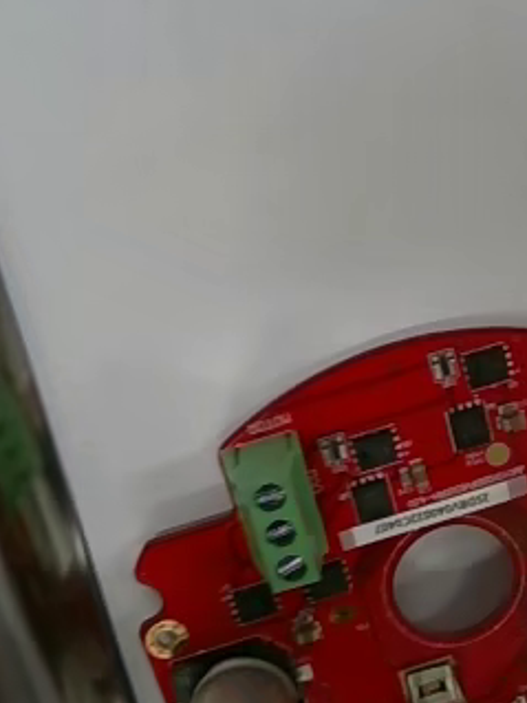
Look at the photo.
Which of point column 62, row 18 or the round red circuit board at column 439, row 580 is the shorter distance from the camera? point column 62, row 18
Guess how far point column 217, row 686 is from the lens. Measure in centimetres. approximately 12.1 cm
how far is it point column 133, row 591 to the round red circuit board at column 439, row 580
Measure in centimetres. approximately 4.5 cm
Tell me how far it is between point column 243, row 534 and point column 217, row 686. Measure in centimetres. approximately 2.1 cm
